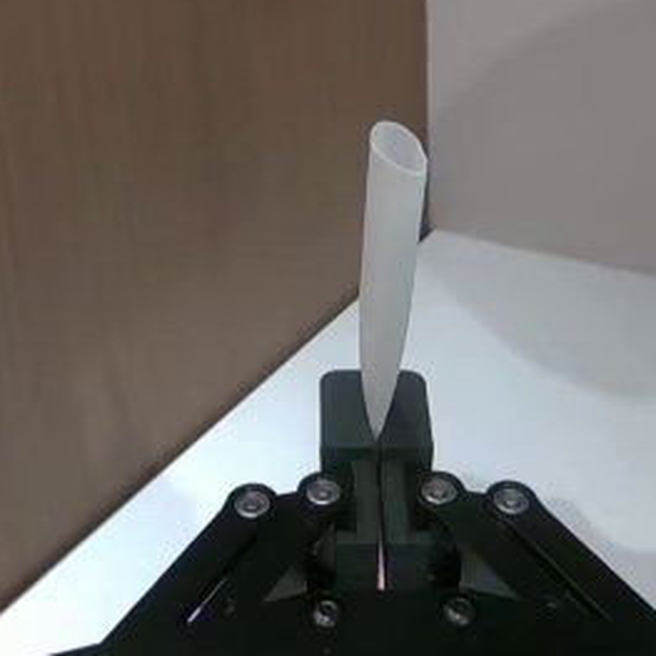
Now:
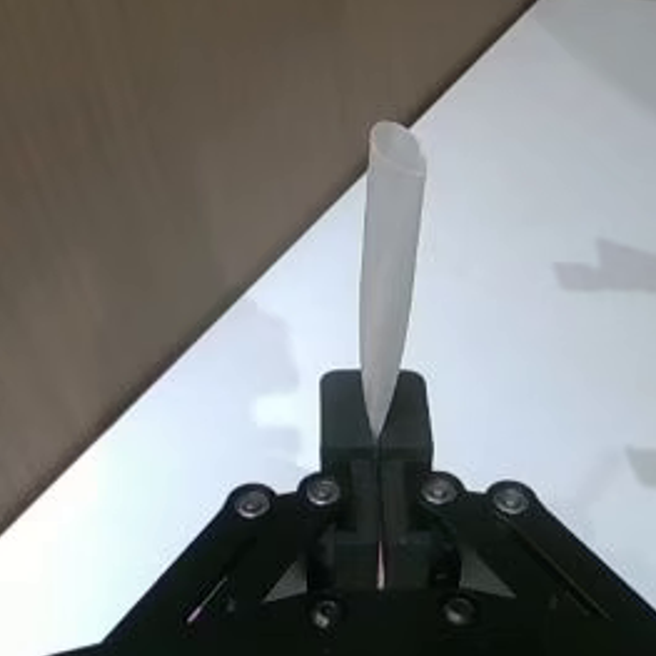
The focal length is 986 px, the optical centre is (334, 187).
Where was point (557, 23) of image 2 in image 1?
[441, 267]
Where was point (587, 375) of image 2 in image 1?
hidden
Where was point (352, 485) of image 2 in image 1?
on the gripper
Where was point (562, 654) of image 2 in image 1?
on the gripper
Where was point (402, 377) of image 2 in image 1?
on the gripper
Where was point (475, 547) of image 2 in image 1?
on the gripper
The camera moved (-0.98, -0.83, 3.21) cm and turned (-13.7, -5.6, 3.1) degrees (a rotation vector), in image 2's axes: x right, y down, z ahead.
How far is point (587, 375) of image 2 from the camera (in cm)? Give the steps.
Same point in image 1: hidden, so can't triangulate
Depth: about 48.3 cm
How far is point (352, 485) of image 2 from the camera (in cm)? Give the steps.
Same point in image 1: it moves with the camera, so can't triangulate
Depth: about 16.2 cm
